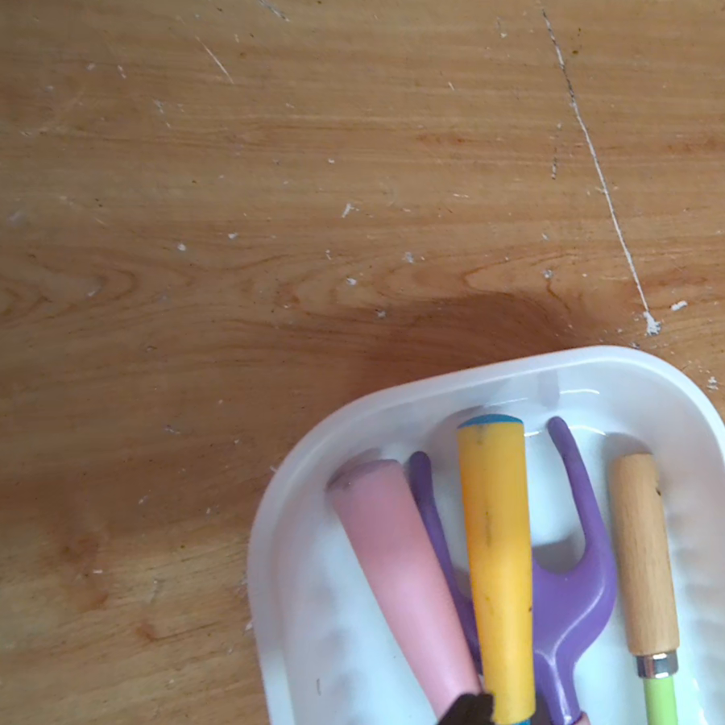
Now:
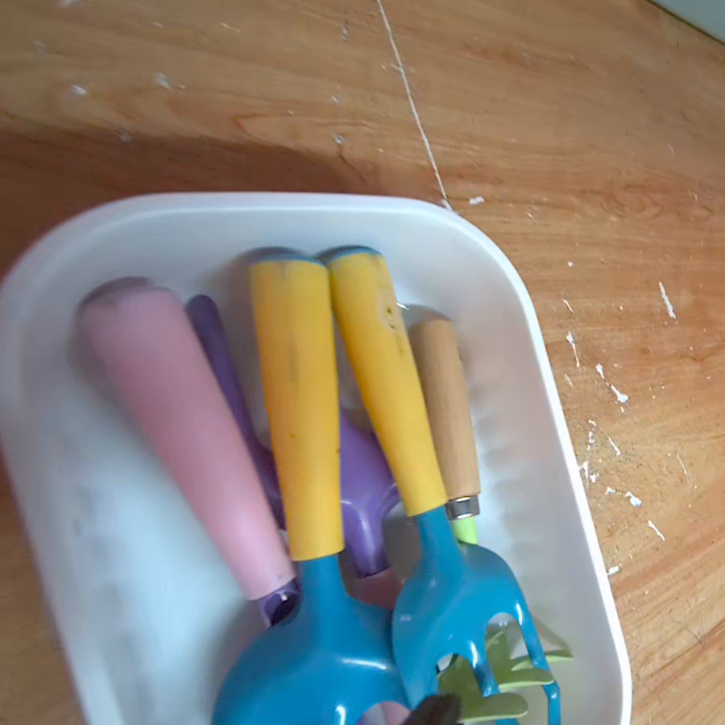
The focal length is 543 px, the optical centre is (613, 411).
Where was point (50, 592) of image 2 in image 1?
out of view
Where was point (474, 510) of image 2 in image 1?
[671, 667]
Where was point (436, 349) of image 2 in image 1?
[632, 486]
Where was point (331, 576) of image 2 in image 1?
out of view
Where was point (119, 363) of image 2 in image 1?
[356, 532]
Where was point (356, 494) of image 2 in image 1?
[550, 641]
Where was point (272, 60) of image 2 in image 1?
[492, 215]
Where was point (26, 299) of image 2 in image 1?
[280, 505]
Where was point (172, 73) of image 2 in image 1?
[415, 250]
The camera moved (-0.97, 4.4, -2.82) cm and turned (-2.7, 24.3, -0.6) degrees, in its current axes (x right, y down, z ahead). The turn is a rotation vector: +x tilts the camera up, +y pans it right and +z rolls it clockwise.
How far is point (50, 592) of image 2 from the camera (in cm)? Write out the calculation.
In image 1: out of view, so can't triangulate
Depth by eye ~ 12.8 cm
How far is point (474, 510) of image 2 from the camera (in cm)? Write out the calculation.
In image 1: (671, 667)
Lens distortion: small, but non-square pixels can throw off triangulation
Depth by eye ~ 24.7 cm
